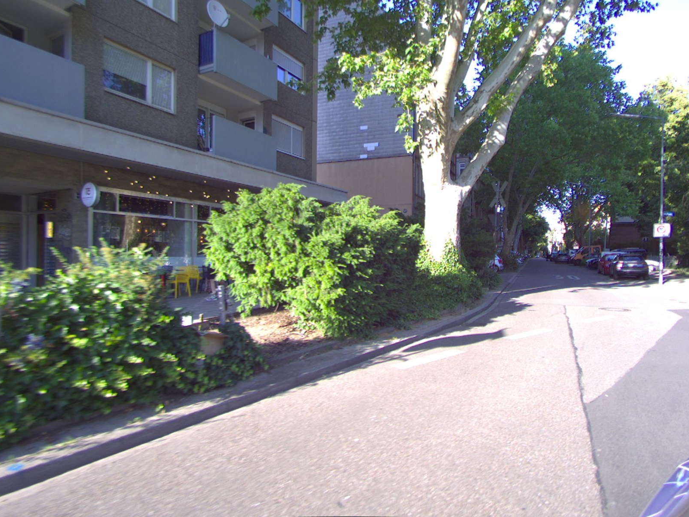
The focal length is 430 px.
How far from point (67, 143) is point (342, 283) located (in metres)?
6.96

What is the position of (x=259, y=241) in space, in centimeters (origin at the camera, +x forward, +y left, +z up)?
(647, 129, 25)

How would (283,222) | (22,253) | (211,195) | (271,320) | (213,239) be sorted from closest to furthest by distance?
1. (283,222)
2. (213,239)
3. (271,320)
4. (22,253)
5. (211,195)

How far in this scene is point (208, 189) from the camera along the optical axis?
14.3 metres

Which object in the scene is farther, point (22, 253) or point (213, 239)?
point (22, 253)

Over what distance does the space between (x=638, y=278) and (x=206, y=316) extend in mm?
24609

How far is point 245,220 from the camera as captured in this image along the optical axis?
21.2ft

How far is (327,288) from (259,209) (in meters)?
1.56

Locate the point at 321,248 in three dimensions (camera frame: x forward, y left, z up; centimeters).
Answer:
(622, 34, 14)

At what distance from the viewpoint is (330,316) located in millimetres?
6253

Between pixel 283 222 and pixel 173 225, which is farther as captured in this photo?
pixel 173 225

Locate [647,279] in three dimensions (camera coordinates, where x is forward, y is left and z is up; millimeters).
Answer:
(22887, -16308, -1115)

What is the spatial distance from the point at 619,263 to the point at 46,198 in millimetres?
27748

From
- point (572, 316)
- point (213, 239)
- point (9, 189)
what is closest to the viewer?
point (213, 239)

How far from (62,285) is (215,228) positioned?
139 inches

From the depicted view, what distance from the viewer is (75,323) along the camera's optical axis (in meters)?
3.62

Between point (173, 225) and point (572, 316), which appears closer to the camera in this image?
point (572, 316)

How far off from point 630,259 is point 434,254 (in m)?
18.9

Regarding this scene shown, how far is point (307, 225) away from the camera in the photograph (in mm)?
8228

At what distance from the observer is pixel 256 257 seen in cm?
674

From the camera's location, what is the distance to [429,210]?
1228 centimetres

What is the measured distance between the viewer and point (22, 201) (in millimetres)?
12135

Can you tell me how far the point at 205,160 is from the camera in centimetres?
1241
